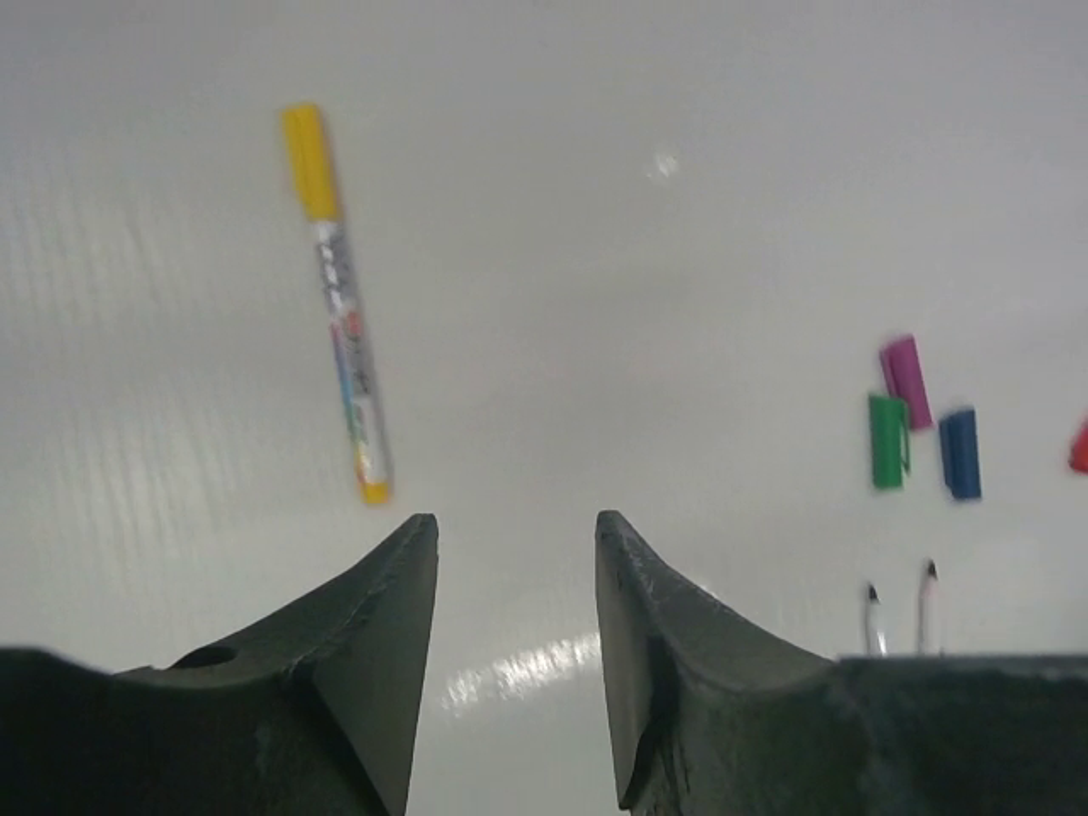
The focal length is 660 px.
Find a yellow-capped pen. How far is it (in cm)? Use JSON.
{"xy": [335, 303], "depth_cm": 23.3}
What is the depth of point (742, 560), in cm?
27.4
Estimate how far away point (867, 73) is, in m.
0.290
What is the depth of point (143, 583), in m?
0.217
